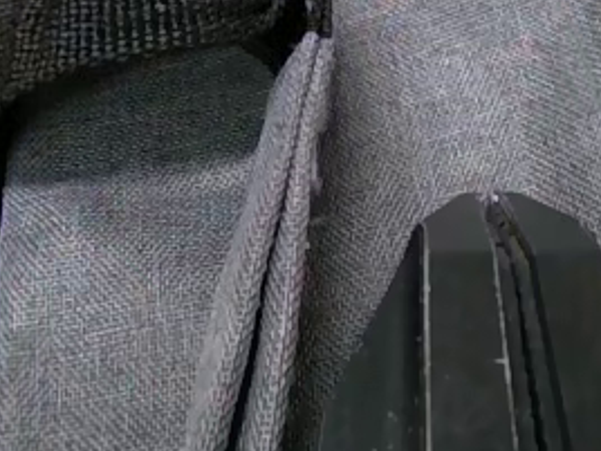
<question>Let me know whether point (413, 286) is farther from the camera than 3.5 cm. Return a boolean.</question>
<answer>true</answer>
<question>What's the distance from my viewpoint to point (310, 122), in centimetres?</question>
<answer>9.9</answer>
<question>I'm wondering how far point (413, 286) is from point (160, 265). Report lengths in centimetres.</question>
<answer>3.7</answer>
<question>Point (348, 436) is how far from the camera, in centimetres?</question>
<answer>6.4</answer>
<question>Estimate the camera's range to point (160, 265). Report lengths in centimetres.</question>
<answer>10.0</answer>
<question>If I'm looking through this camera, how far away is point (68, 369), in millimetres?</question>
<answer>96</answer>
